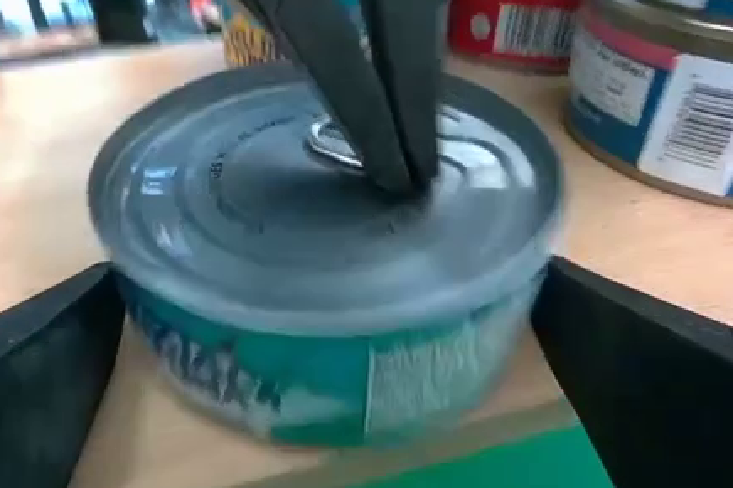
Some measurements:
> I need to line up with the silver-topped can seen at 270,335. How far sideways, in inches?
left: 0.5
